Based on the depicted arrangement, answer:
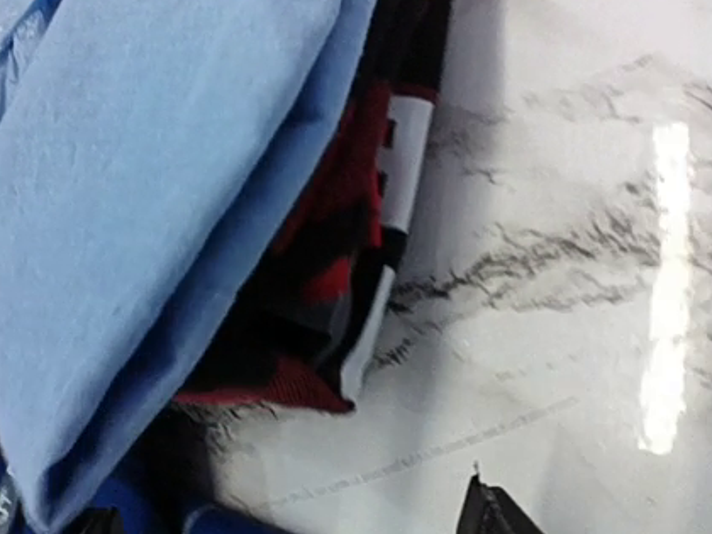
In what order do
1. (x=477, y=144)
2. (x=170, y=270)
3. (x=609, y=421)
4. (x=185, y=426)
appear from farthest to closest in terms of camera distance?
(x=185, y=426), (x=477, y=144), (x=609, y=421), (x=170, y=270)

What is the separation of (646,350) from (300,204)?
0.090m

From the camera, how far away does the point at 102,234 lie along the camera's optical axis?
0.116m

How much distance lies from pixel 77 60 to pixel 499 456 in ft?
0.493

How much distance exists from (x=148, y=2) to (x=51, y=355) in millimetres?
87

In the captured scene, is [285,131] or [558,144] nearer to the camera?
[285,131]

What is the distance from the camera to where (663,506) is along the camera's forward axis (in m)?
0.114

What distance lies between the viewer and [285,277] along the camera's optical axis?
142mm

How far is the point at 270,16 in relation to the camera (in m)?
0.105

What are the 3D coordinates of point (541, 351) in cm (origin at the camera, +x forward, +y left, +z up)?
(13.9, -4.6, -2.1)

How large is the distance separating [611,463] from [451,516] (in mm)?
44

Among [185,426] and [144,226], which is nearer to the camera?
[144,226]

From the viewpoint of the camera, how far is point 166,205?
108 mm

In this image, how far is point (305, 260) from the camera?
0.140 m

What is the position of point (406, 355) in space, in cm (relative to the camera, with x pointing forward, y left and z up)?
(16.1, -1.4, -2.4)

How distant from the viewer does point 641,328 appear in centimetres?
12.6

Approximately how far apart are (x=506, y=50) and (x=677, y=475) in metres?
0.120

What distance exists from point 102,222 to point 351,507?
0.106 metres

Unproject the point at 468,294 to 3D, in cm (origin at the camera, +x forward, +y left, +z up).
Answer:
(15.3, -3.0, -0.7)

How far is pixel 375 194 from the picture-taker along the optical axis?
0.461 feet

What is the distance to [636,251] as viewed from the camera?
0.423ft

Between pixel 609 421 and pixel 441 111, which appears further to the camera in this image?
pixel 441 111

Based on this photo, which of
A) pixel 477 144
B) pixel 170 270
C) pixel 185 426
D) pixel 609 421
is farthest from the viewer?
pixel 185 426
